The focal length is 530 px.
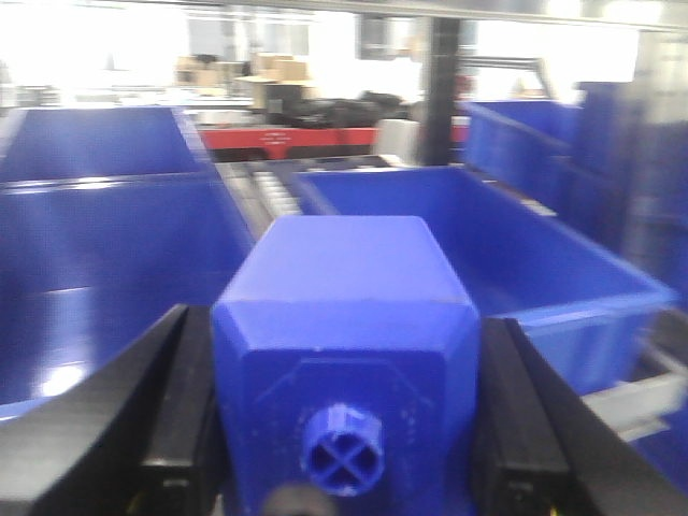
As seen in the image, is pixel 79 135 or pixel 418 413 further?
pixel 79 135

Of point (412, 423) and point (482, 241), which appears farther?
point (482, 241)

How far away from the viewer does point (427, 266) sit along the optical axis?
10.2 centimetres

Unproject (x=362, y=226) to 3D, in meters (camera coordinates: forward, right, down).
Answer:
(0.126, 0.007, -0.002)

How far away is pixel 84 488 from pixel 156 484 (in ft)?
0.049

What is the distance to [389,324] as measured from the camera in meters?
0.083

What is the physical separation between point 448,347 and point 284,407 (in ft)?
0.087

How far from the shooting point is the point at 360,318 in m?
0.084

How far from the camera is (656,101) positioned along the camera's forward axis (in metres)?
0.805

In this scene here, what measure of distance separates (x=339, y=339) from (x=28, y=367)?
68.9cm

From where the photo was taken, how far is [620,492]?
6.7cm

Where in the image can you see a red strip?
[313, 135]

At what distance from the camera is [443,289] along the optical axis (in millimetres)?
91

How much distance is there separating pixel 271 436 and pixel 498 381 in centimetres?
4.0

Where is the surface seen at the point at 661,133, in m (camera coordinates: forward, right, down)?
(0.815, 0.502, -0.154)

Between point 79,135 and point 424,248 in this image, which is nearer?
point 424,248

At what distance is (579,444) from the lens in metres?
0.078

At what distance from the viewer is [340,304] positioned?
0.087 metres
